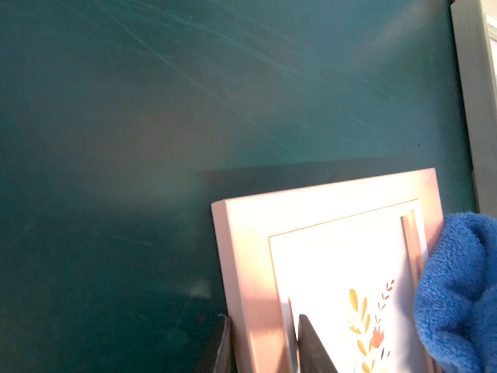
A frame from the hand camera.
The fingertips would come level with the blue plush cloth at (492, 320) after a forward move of 0.5 centimetres.
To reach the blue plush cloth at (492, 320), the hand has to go right.
